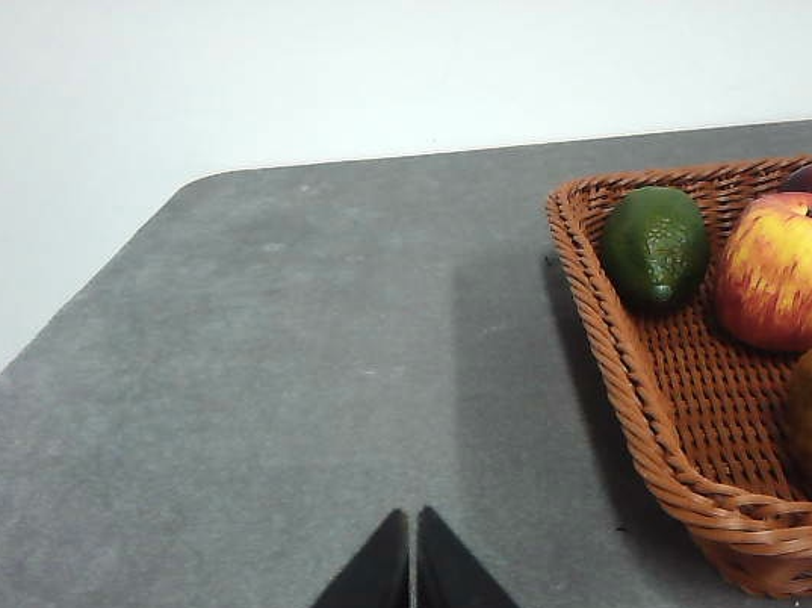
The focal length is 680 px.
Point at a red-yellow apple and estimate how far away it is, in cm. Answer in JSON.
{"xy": [799, 271], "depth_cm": 29.6}
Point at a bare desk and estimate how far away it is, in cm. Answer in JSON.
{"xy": [223, 393], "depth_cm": 36.9}
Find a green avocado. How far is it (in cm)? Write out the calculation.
Pixel: (658, 244)
Edges: (655, 186), (655, 315)
Size in the image = 315 - 186 = 129 px
True size: about 7.2 cm
Distance from the camera = focal length * true size / size in the image = 680 * 7.2 / 129 = 38.0 cm
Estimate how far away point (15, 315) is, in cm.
80.7
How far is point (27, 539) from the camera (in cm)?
29.2
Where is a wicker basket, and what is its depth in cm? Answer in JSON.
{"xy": [675, 456], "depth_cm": 21.0}
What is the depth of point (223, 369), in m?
0.390
